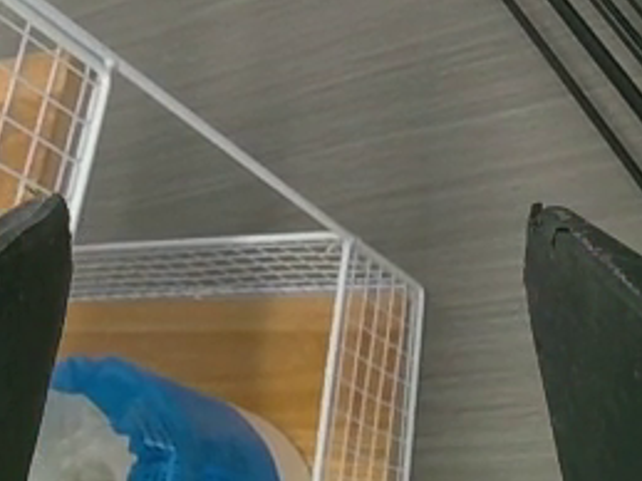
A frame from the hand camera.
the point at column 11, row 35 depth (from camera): 73.6 centimetres
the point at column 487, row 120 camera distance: 50.5 centimetres
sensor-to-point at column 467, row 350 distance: 46.9 centimetres
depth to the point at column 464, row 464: 45.2 centimetres
